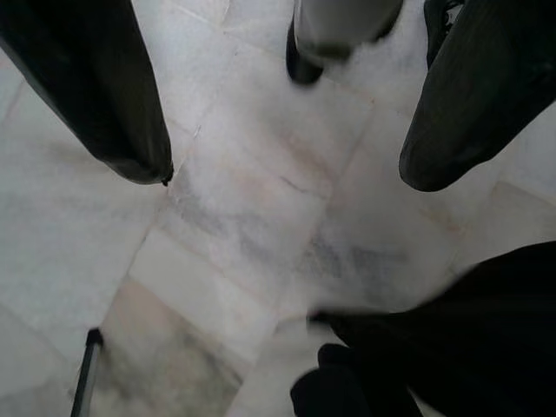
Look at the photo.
How far from the camera would you say pixel (98, 301) is, in metres?
=> Roughly 0.654 metres
Now find how far pixel (240, 67) is from pixel (169, 346). Use metres.
=> Roughly 0.534 metres
If I drew a straight line from pixel (155, 216) to pixel (304, 272), how long would it be, in metres?
=> Roughly 0.295 metres
Along the viewing direction, how far away is pixel (348, 106), in metres?
=> Roughly 0.608 metres
What's the as-the-crow-flies distance from pixel (98, 301) to pixel (421, 210), in metres?
=> Roughly 0.628 metres
What depth does the camera see pixel (240, 67) at, in metres?
=> Roughly 0.599 metres
